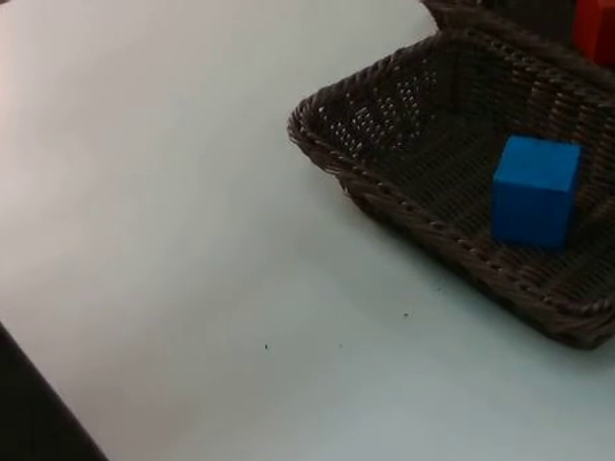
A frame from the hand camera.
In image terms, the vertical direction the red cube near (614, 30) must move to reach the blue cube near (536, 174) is down.
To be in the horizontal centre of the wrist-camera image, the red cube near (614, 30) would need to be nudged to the left.
